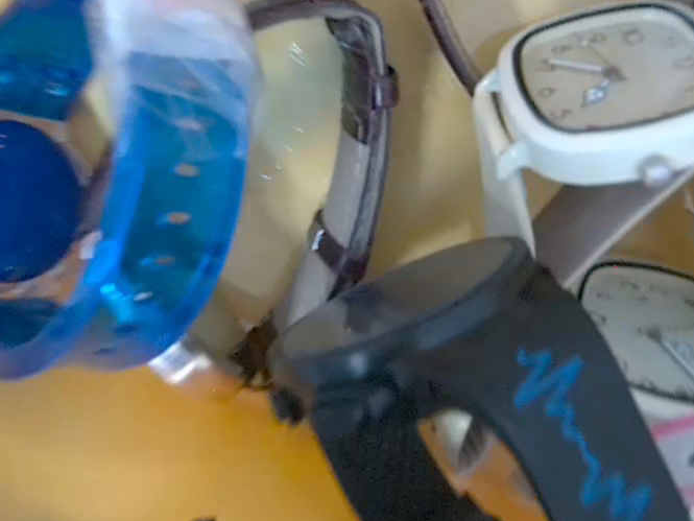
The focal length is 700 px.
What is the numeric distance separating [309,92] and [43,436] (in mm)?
77

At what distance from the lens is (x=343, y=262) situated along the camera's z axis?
5.44 inches

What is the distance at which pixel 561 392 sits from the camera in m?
0.089

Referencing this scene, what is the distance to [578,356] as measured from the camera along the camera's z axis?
0.091 metres

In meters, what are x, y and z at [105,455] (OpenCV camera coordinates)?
(-0.042, 0.031, 0.129)

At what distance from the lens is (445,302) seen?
0.098 meters

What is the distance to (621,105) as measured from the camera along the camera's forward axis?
9.9cm

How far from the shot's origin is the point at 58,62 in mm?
132

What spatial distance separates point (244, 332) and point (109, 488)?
0.128ft

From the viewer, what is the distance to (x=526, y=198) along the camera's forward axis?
0.120 metres

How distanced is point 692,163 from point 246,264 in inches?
3.62

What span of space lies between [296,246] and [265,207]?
0.010 metres

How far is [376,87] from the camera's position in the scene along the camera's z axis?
0.413ft

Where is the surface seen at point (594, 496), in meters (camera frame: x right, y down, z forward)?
(0.030, 0.026, 0.088)

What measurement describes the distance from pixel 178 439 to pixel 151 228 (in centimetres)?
5.6

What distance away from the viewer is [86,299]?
0.316ft

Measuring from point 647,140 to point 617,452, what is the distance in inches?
1.51

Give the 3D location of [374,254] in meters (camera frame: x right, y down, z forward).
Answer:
(0.006, -0.002, 0.150)
